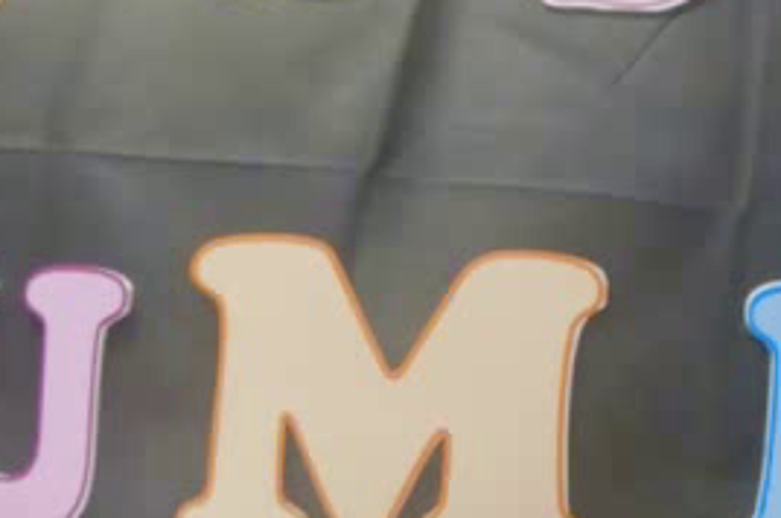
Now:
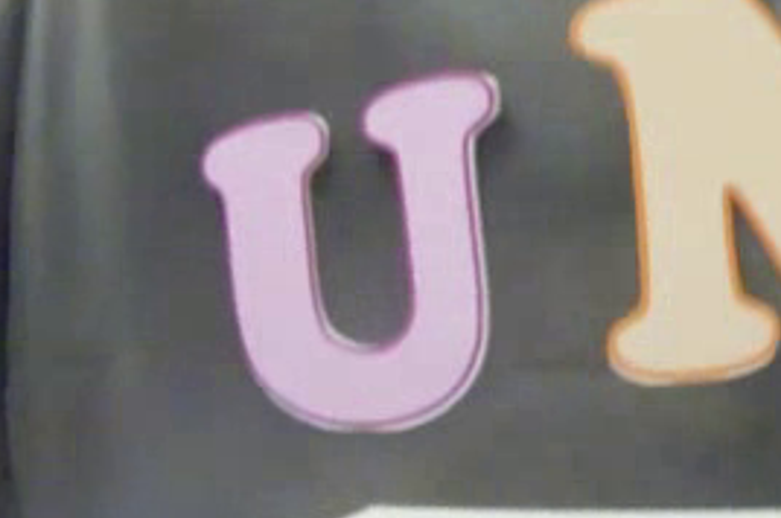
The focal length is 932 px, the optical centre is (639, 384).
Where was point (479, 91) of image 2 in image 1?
[116, 289]
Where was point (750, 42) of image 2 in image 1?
[325, 299]
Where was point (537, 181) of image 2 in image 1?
[147, 374]
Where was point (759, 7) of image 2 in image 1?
[340, 270]
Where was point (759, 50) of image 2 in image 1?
[330, 308]
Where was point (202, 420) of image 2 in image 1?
out of view
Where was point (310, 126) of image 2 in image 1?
out of view
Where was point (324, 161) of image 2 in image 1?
out of view
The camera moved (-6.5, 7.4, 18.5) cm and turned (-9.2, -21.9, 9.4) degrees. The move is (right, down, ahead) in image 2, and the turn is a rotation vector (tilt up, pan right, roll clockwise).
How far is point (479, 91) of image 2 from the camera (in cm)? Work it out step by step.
Same point in image 1: (116, 289)
Lens distortion: too large to triangulate
Estimated depth ≈ 65.6 cm
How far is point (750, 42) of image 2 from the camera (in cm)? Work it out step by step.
Same point in image 1: (325, 299)
Lens distortion: too large to triangulate
Estimated depth ≈ 60.8 cm
